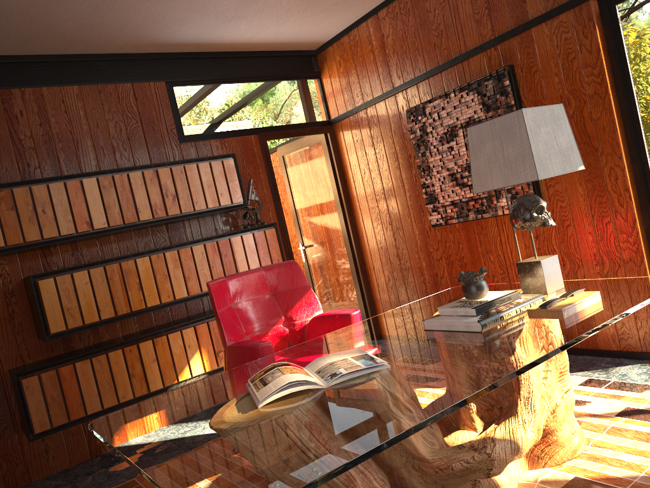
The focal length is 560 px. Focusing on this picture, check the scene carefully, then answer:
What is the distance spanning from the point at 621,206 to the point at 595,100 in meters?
0.58

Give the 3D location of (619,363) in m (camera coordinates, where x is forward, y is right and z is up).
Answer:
(3.10, 1.62, -0.66)

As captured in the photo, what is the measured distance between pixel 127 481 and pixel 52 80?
2.52 meters

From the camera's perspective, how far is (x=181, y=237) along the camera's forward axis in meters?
4.03

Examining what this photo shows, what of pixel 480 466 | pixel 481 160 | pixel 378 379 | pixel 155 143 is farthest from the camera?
pixel 155 143

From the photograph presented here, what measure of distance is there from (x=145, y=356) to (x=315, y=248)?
2140 millimetres

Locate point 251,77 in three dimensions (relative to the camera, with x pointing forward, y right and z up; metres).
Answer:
(4.47, -0.59, 1.32)

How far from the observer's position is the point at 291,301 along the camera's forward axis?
3.14m

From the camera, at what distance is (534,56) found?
323 cm

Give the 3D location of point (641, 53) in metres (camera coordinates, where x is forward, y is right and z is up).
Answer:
(2.84, 1.60, 0.96)

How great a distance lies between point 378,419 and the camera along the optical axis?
4.37 ft

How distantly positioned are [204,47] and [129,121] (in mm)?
799

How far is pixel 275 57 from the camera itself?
15.1ft

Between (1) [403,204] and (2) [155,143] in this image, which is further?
(1) [403,204]

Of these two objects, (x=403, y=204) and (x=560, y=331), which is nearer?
(x=560, y=331)

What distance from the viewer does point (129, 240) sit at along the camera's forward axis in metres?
3.83

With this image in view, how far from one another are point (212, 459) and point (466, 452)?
37.5 inches

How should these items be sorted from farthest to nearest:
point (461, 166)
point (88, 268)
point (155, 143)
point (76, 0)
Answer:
point (155, 143) > point (461, 166) > point (88, 268) > point (76, 0)

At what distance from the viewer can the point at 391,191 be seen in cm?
444

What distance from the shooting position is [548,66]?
3170 mm

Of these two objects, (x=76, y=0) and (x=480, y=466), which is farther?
(x=76, y=0)

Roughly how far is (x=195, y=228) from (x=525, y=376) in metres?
2.69

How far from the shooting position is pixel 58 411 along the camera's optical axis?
3.21 m
